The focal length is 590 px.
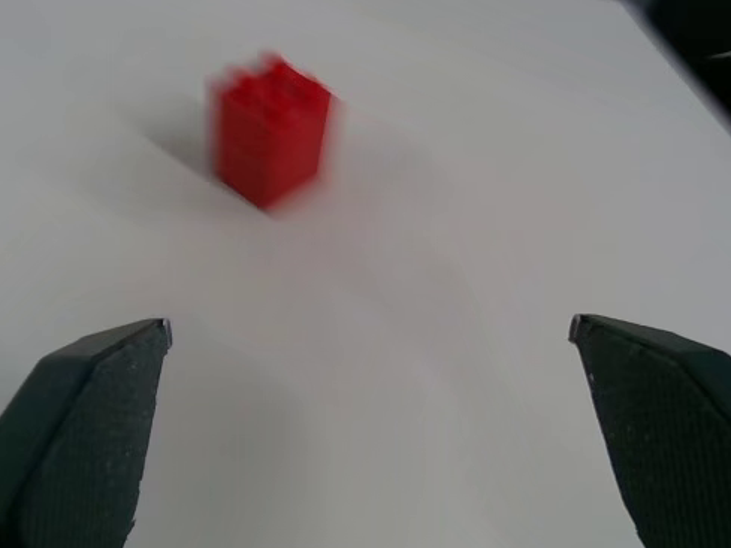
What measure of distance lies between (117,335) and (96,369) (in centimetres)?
1.6

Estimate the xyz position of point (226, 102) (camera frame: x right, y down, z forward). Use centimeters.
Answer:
(-4.4, -5.4, 18.7)

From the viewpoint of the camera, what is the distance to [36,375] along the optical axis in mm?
71

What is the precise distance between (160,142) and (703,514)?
21.4 centimetres

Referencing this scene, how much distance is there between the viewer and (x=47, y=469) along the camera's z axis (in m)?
0.059

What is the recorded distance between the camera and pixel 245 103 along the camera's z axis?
0.609 ft

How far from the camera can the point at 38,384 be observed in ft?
0.226

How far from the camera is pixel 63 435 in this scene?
63mm

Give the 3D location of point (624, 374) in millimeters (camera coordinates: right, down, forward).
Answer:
(38, 15, 88)

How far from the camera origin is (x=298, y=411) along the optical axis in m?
0.144

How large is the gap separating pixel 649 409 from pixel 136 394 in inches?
2.86

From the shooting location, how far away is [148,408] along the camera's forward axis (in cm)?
9.2

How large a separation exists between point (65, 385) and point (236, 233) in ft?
0.452

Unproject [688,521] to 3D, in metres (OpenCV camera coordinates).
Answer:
(0.039, 0.030, 0.071)

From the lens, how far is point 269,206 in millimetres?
213

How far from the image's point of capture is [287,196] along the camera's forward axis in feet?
0.709

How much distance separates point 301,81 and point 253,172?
0.111 ft
